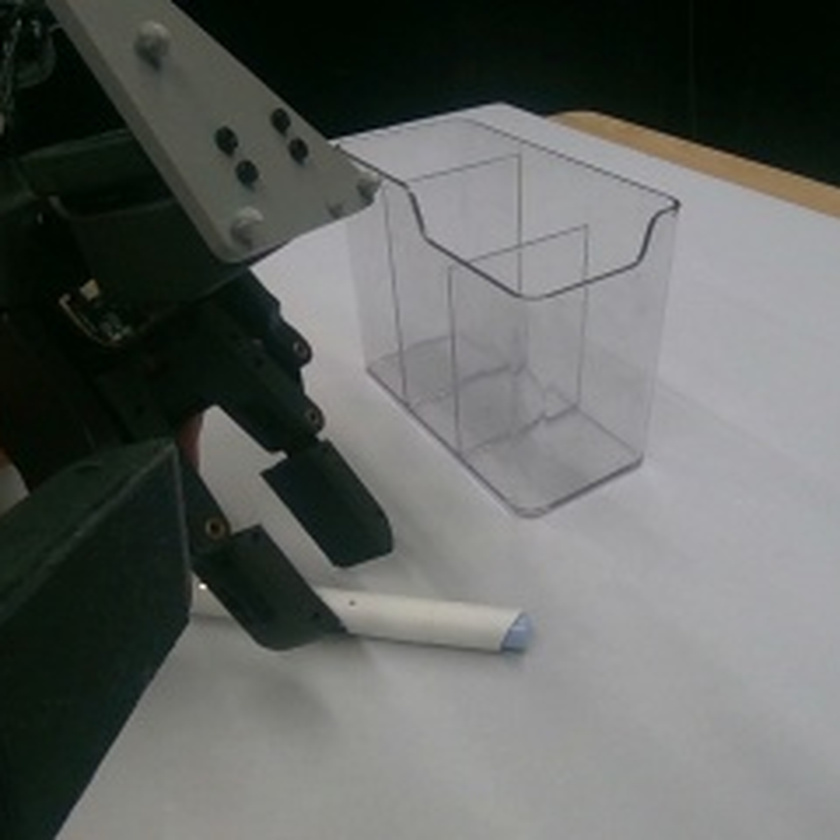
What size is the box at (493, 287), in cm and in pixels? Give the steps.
True size ≈ 12.7 cm
Edge pixels: (470, 467), (514, 137)
Size in pixels = √((514 - 470)² + (467 - 137)²) = 333 px
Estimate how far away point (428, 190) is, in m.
0.277
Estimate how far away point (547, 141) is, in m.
0.637
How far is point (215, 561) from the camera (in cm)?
19.1
